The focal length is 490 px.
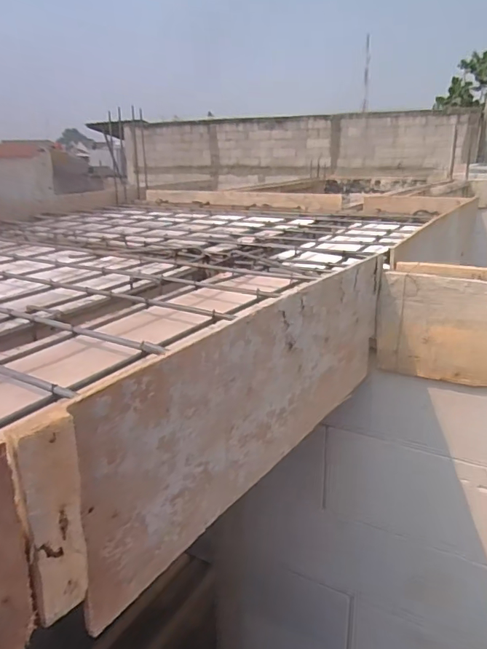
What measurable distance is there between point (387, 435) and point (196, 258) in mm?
510

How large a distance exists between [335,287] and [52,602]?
493 mm

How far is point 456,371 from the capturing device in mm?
795

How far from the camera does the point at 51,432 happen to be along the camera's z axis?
305 mm

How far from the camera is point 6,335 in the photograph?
68.6cm

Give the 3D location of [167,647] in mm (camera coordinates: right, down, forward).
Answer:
(-257, 1096, 1680)

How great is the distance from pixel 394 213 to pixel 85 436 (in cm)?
140.3

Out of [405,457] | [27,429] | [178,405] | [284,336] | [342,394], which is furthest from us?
[405,457]

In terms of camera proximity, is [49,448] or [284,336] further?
[284,336]

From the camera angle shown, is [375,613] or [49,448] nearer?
[49,448]

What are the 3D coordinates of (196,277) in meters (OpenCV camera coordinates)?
(-0.094, -0.096, 0.993)

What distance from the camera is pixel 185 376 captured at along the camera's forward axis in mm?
426

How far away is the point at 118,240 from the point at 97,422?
933 mm

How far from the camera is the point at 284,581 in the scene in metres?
1.281

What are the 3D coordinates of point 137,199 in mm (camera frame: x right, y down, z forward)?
(-436, -514, 2018)

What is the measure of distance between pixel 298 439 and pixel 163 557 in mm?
249

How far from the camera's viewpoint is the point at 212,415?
0.474 metres

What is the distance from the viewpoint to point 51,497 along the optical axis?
0.316 meters

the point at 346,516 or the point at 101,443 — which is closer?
the point at 101,443

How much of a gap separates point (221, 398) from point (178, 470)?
0.262ft

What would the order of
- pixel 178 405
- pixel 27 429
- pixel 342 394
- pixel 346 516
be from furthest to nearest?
pixel 346 516 > pixel 342 394 > pixel 178 405 > pixel 27 429

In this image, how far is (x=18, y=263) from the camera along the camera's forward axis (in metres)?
1.083

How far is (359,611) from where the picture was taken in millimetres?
1187
